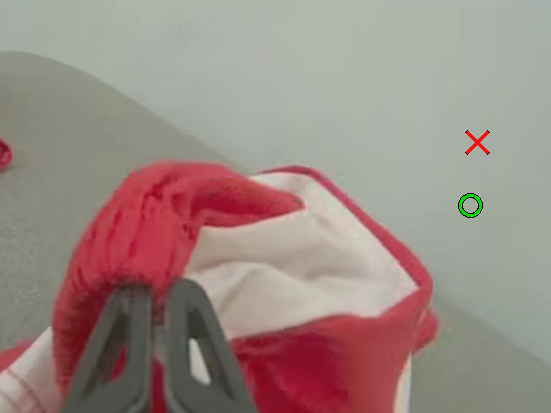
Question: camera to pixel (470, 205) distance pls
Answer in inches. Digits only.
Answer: 22.4

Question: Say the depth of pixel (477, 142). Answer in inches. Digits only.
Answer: 21.9

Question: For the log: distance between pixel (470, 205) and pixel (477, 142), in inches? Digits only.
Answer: 2.1

